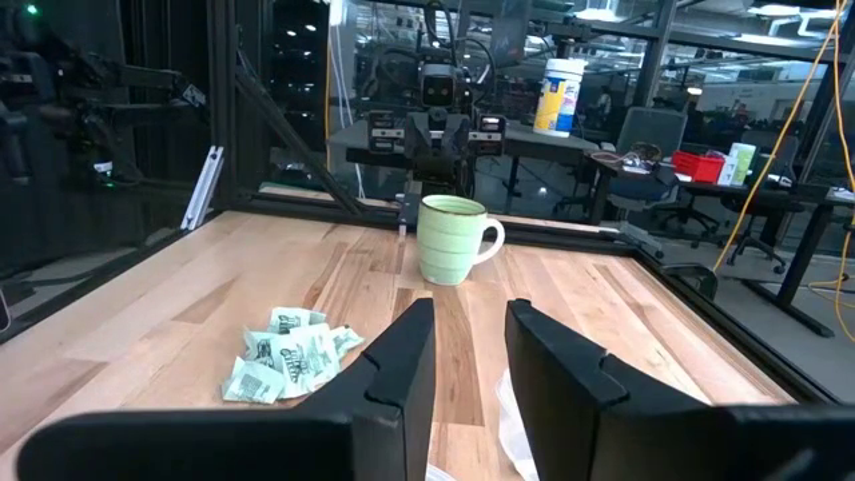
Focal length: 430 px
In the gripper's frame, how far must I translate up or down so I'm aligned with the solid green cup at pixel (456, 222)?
10.8 cm down
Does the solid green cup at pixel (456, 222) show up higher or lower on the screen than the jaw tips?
higher
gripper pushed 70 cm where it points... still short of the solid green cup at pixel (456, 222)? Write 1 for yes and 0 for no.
0
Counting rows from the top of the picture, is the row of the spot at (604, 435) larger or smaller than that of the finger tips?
larger
